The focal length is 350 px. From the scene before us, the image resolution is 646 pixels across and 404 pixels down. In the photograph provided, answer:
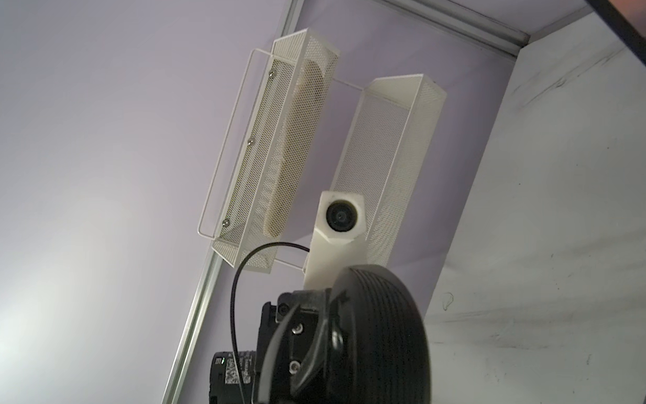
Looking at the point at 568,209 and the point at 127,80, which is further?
the point at 127,80

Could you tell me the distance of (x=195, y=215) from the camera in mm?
619

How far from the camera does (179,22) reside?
0.597m

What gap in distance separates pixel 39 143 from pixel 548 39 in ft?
2.799

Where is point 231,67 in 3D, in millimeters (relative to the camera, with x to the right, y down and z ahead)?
(-165, -220, 618)

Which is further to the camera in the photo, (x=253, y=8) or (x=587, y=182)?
(x=253, y=8)

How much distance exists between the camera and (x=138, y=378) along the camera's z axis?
614 millimetres

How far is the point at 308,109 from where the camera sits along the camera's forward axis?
20.51 inches

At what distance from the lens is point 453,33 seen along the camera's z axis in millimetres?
704

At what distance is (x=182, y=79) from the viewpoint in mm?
603

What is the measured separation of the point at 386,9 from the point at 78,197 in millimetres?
639

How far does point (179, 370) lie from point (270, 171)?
40.9cm

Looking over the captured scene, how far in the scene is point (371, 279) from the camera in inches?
4.73

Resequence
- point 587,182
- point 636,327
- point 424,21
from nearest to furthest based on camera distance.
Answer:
point 636,327 < point 587,182 < point 424,21

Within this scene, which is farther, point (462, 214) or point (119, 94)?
point (462, 214)

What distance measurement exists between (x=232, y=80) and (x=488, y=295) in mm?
517

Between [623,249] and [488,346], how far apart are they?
7.63 inches

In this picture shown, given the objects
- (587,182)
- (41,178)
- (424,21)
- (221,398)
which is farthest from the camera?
(424,21)

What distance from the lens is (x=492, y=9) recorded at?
661mm

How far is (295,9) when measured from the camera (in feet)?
2.051

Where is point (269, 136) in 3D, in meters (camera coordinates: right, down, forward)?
(-0.098, -0.105, 0.612)

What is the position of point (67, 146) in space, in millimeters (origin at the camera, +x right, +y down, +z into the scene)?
(-456, -94, 570)

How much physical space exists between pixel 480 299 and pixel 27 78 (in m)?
0.814
